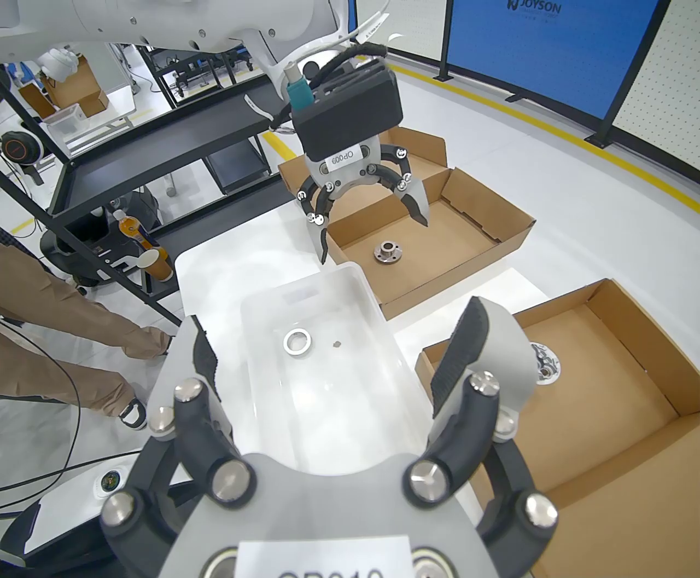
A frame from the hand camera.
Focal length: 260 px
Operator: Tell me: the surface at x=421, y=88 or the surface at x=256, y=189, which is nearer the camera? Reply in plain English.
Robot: Of the surface at x=421, y=88 and the surface at x=256, y=189, the one in front from the camera's view is the surface at x=256, y=189.
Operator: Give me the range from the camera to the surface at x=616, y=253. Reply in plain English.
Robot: The distance from the camera to the surface at x=616, y=253 is 1041 mm.
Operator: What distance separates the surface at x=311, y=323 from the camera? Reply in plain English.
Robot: Measured from the camera, the surface at x=311, y=323 is 472 mm away.
